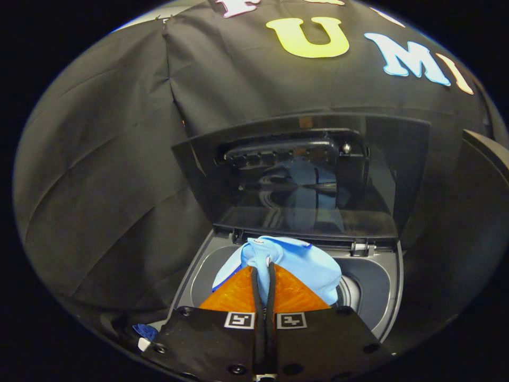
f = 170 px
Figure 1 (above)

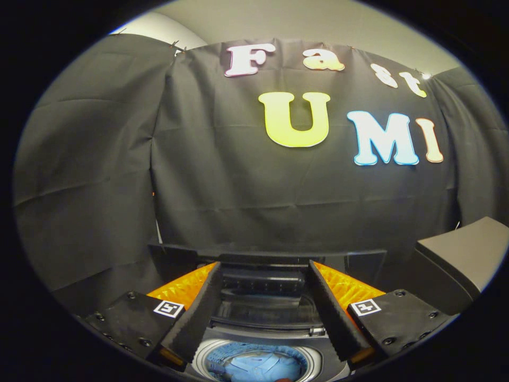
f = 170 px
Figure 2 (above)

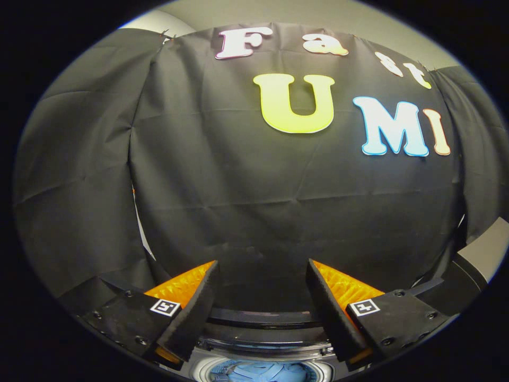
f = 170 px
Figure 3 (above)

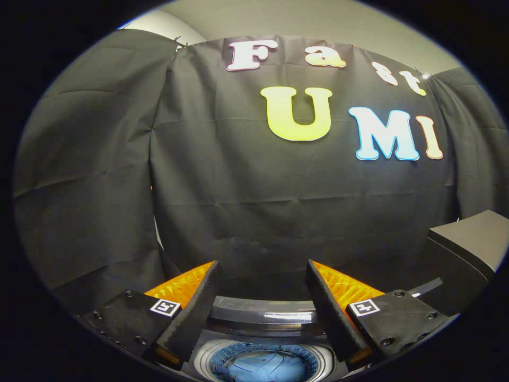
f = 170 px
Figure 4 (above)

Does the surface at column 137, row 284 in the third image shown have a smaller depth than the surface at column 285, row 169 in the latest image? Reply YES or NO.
YES
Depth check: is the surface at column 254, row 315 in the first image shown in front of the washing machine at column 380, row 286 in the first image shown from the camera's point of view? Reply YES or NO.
YES
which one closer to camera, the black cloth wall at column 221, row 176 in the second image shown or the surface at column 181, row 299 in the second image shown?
surface at column 181, row 299 in the second image shown
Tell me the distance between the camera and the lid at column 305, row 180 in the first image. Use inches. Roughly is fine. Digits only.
9
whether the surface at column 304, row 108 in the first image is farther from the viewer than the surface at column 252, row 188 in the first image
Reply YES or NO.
YES
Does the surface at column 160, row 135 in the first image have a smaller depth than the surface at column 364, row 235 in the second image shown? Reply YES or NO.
YES
